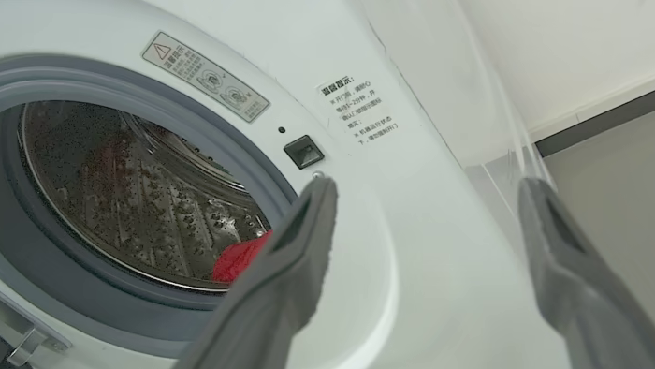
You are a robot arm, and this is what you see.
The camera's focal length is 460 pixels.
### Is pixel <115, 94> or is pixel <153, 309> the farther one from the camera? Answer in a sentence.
Between pixel <115, 94> and pixel <153, 309>, the one lying at greater depth is pixel <153, 309>.

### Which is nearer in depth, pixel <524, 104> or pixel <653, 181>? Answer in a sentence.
When pixel <524, 104> and pixel <653, 181> are compared by distance to the camera, the closer is pixel <653, 181>.

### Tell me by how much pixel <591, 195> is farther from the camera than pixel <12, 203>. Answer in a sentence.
The difference in camera distance, pixel <591, 195> minus pixel <12, 203>, is 0.238 meters.

